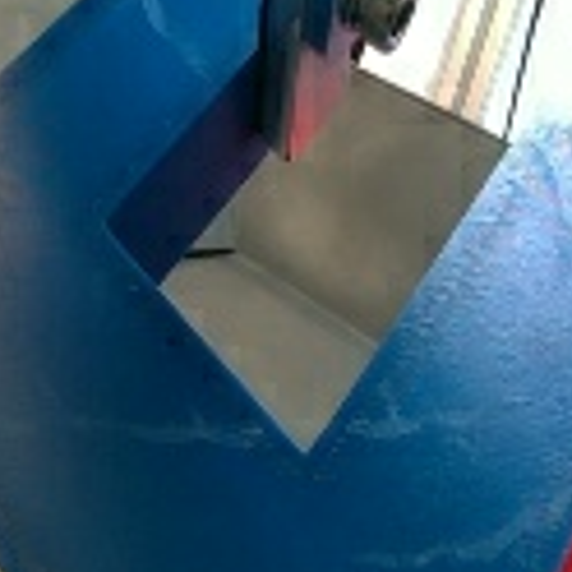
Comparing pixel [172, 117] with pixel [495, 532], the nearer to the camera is pixel [495, 532].
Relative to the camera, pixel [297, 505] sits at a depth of 14.0 cm.
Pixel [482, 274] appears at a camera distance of 16.3 cm.
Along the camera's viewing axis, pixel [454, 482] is 14.5 cm out.
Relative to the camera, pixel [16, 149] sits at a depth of 16.4 cm.
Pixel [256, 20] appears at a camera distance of 18.5 cm.
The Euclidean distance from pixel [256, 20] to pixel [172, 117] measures 3.2 cm.
